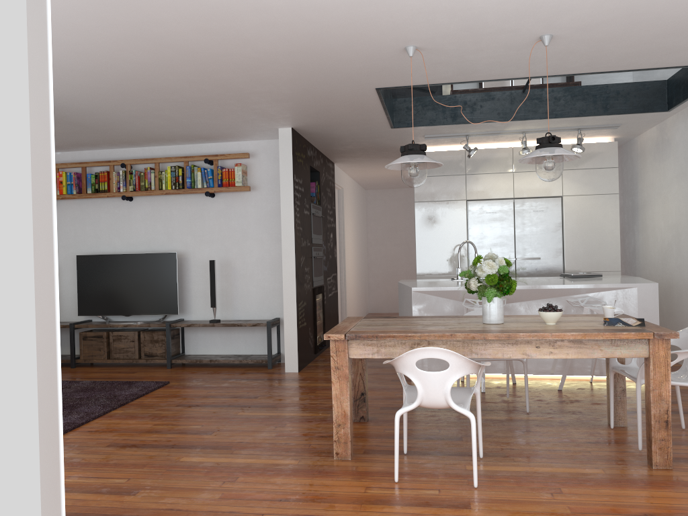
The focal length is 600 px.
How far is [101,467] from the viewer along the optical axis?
3437 millimetres

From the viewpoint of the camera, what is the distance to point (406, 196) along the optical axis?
39.4 feet

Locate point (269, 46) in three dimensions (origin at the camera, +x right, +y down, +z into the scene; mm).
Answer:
(-464, -1326, 3726)

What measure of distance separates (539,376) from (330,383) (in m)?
1.93

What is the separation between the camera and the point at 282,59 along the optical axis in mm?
3987

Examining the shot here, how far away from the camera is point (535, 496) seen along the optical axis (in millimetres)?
2869

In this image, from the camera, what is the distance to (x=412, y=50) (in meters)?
3.79

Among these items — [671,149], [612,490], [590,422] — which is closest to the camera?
[612,490]

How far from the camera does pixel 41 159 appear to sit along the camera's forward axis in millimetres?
1704

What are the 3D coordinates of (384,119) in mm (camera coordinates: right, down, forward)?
(398, -1358, 5831)

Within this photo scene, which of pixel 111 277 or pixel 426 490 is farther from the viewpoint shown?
pixel 111 277

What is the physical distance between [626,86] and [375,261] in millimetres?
6840

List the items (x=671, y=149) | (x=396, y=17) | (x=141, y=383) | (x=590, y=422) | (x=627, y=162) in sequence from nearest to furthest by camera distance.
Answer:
(x=396, y=17)
(x=590, y=422)
(x=141, y=383)
(x=671, y=149)
(x=627, y=162)

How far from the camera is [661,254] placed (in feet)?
21.1

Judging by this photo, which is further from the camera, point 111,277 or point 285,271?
point 111,277

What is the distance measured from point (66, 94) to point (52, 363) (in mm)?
3602

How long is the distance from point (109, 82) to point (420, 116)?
310 cm

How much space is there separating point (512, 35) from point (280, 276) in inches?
151

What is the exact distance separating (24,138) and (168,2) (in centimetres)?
171

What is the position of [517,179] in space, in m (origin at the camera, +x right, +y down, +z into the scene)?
(2.10, -0.95, 7.20)

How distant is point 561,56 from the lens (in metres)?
4.07

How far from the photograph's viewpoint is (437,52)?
3.93 meters

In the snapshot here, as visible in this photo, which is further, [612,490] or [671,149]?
[671,149]
